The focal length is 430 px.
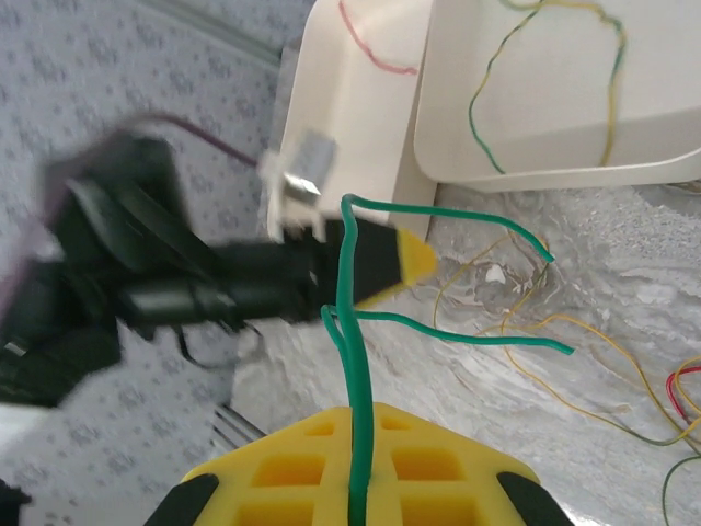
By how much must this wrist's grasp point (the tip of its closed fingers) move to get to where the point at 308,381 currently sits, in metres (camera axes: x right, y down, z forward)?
(-0.065, 0.138, 0.533)

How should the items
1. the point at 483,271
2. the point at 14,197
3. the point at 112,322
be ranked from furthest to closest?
the point at 14,197
the point at 483,271
the point at 112,322

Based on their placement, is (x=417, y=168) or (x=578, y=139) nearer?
(x=578, y=139)

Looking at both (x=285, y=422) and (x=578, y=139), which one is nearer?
(x=578, y=139)

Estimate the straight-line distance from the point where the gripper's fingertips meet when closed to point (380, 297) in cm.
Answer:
15.7

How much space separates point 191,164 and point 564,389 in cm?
72.0

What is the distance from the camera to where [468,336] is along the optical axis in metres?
0.422

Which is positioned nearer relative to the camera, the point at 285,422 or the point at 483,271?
the point at 483,271

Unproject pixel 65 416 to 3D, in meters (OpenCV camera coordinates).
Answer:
(-0.469, 0.251, 0.692)

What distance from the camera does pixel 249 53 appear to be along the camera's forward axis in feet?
2.816

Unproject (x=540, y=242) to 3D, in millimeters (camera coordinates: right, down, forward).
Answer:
(169, -19, 383)

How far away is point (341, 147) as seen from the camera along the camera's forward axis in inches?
24.99

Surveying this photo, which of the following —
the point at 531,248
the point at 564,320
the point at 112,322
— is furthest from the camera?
the point at 531,248

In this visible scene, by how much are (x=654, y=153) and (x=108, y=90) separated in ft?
2.548

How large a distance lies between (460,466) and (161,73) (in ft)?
2.849

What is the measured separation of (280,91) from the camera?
2.712 feet

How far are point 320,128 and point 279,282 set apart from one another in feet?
1.450

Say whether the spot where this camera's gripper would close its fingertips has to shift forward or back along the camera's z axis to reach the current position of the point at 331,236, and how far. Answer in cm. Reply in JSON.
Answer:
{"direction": "forward", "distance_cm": 16.2}

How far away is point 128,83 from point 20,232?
30.2 centimetres

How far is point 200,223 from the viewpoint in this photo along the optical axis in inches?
32.29

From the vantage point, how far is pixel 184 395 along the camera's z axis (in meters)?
0.816

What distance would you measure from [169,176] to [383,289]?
0.438 feet

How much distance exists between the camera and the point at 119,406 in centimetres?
74.2

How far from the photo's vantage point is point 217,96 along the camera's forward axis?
0.830 m

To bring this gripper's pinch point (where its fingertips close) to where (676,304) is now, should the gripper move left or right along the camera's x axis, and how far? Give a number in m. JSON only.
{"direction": "right", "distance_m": 0.229}

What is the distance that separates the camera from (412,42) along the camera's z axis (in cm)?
54.3

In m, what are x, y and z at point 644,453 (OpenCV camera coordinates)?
(0.209, 0.136, 0.303)
